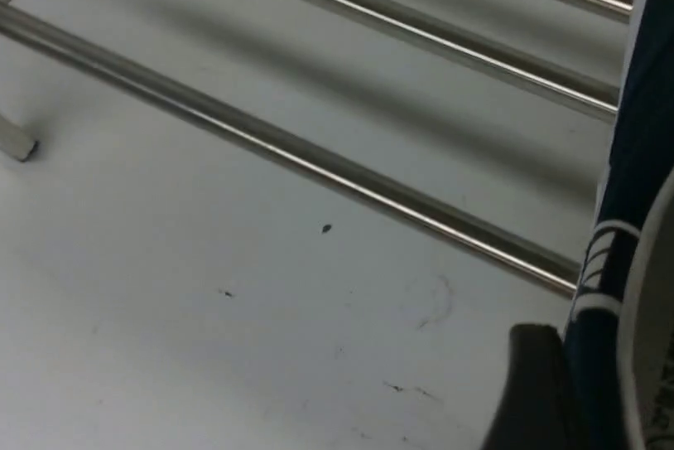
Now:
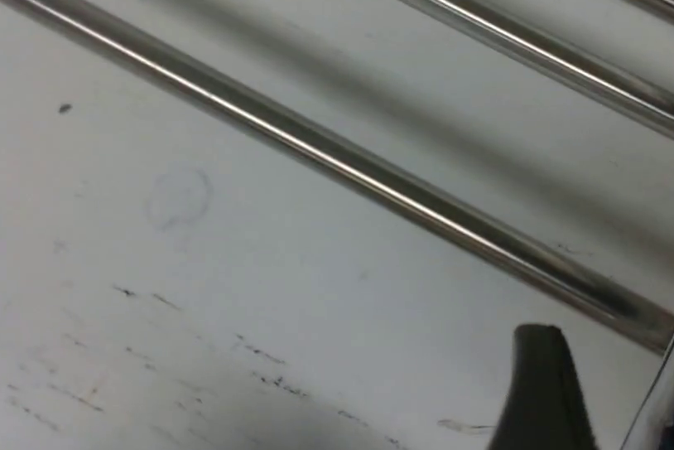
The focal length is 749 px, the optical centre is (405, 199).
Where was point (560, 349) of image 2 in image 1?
on the gripper
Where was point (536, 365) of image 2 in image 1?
on the gripper
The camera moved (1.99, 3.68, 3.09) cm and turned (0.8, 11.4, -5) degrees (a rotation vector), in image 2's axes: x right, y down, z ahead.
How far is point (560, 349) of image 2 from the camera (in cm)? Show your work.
Same point in image 1: it moves with the camera, so can't triangulate
Depth by eye ≈ 10.9 cm
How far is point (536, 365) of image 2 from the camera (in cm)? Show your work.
Same point in image 1: it moves with the camera, so can't triangulate
Depth by eye ≈ 10.5 cm
